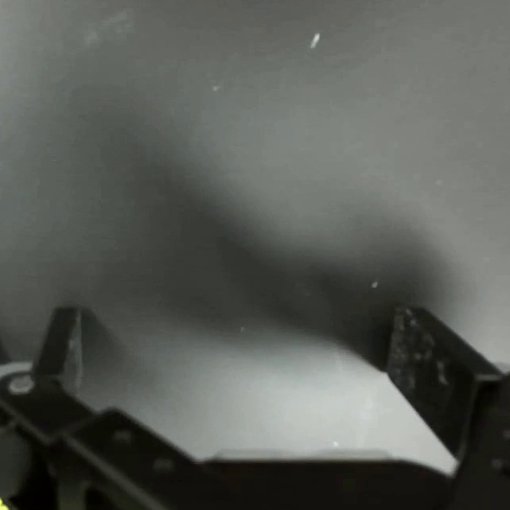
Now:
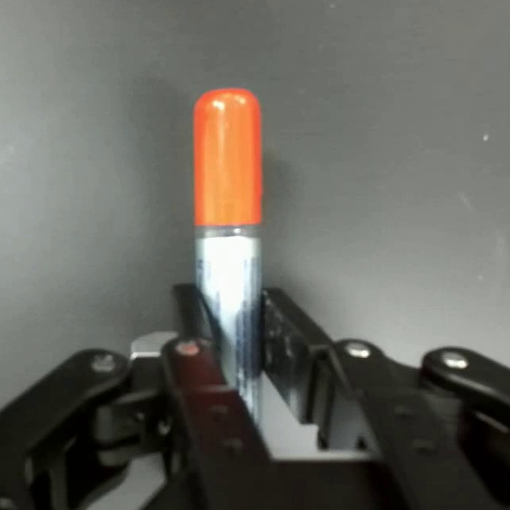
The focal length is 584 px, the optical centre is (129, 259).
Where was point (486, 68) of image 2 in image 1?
[390, 193]
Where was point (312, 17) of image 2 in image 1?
[186, 96]
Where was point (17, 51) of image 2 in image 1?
out of view
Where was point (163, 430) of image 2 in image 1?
on the gripper
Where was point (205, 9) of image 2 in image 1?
[46, 65]
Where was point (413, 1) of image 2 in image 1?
[318, 94]
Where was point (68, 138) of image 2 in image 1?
out of view
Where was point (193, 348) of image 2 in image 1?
on the gripper
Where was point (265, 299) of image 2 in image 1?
on the gripper
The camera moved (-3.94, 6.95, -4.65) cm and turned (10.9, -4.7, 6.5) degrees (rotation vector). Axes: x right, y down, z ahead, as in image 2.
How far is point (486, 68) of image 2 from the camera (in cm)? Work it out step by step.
In image 1: (390, 193)
Lens distortion: small
With the camera's turn undone = (390, 193) rotated by (-10.9, 4.7, -6.5) degrees = (444, 271)
Disparity in y = 271 - 68 = 203 px
Pixels from centre = 271 - 259 = 12 px
Depth = (focal length * move down - pixels from centre * move ahead) / disparity = (584 * 6.95 - 12 * (-4.65)) / 203 = (4058.8 - (-55.8)) / 203 = 4114.6 / 203 = 20.3 cm
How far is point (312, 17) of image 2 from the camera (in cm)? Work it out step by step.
In image 1: (186, 96)
Lens distortion: small
With the camera's turn undone = (186, 96) rotated by (-10.9, 4.7, -6.5) degrees = (220, 202)
Disparity in y = 202 - 17 = 185 px
Pixels from centre = 202 - 259 = -57 px
Depth = (focal length * move down - pixels from centre * move ahead) / disparity = (584 * 6.95 - (-57) * (-4.65)) / 185 = (4058.8 - 265.05) / 185 = 3793.75 / 185 = 20.5 cm
